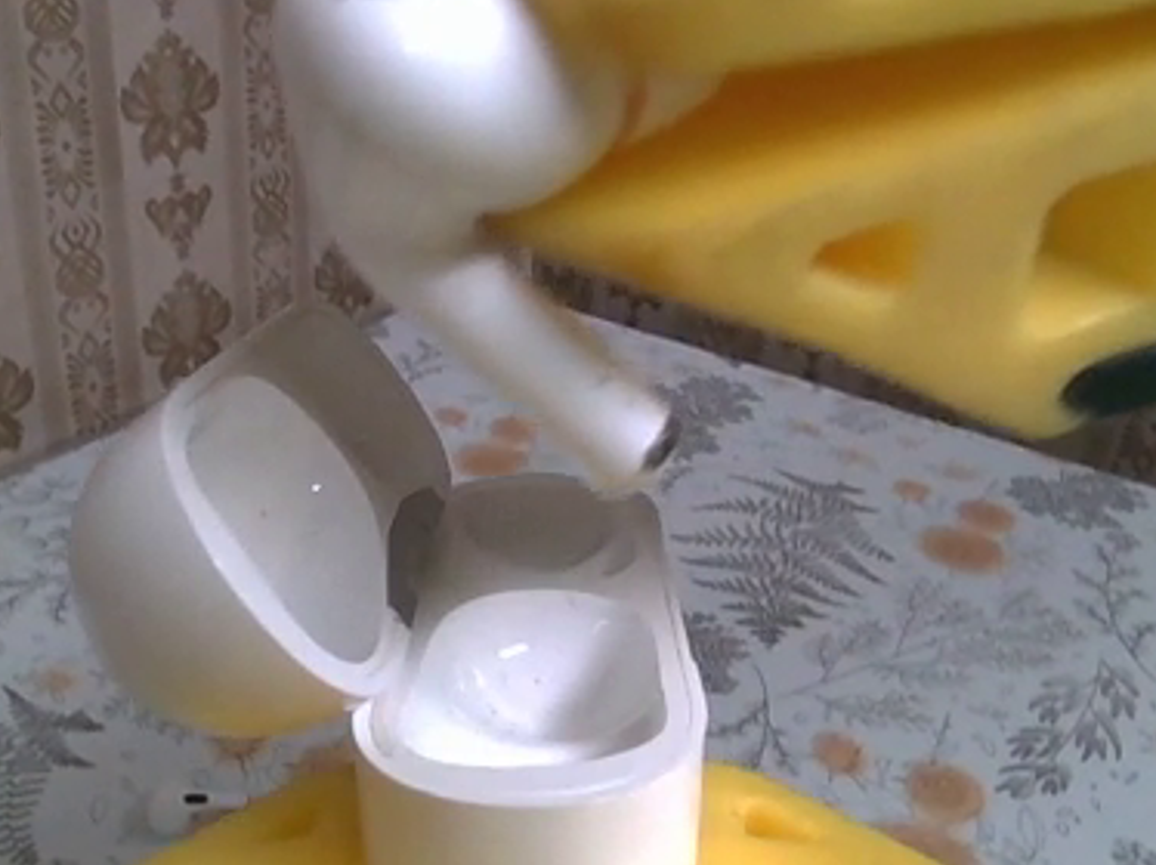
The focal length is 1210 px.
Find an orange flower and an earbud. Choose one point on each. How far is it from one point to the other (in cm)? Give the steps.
Orange flower: pixel (947, 795), depth ≈ 43.0 cm
Earbud: pixel (440, 109), depth ≈ 5.1 cm
Offset across the image ≈ 22.3 cm
Depth offset = 43.0 − 5.1 = 37.9 cm
Total distance = √(offset across the image² + depth offset²) = √(22.3² + 37.9²) = 44.0 cm
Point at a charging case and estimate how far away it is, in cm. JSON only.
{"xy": [289, 569], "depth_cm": 6.8}
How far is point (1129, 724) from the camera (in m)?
0.47
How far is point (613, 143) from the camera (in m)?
0.06
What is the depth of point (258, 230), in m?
0.75
